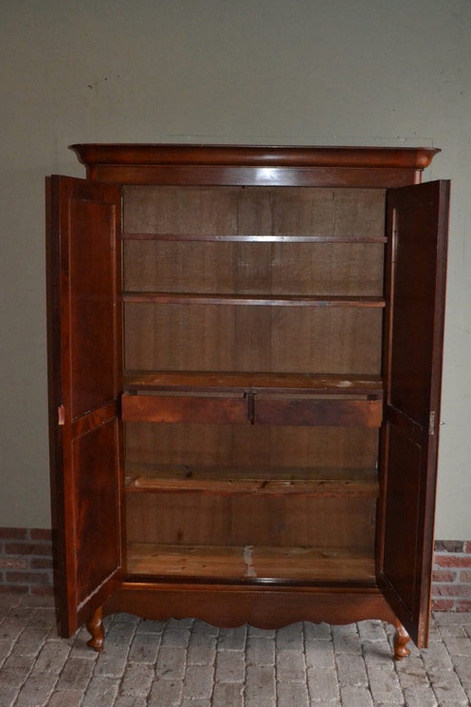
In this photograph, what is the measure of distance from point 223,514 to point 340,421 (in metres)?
0.75

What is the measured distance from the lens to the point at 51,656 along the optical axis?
282 centimetres

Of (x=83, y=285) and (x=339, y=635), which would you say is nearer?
(x=83, y=285)

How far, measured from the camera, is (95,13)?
296 cm

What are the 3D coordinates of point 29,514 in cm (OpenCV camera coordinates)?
(-91, 71, 324)

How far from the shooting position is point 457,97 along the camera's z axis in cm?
294

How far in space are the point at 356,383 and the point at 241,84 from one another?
1.28 meters

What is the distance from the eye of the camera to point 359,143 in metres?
2.97

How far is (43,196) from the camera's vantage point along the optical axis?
3.05 metres

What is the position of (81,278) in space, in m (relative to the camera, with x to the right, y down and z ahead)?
(-0.52, -0.25, 2.49)

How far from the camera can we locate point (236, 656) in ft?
9.29

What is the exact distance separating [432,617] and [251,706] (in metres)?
1.03

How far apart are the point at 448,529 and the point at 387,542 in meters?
0.47

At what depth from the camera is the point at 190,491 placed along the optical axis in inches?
114

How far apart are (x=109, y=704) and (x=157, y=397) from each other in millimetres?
1087

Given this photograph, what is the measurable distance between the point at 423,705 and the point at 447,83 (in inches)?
92.0

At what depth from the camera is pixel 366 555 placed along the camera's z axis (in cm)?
310

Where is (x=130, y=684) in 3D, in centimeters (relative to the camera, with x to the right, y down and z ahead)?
(-38, 119, 264)

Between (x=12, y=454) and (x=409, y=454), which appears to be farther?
(x=12, y=454)

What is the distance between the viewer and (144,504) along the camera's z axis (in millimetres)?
3190

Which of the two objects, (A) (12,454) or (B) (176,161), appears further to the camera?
(A) (12,454)
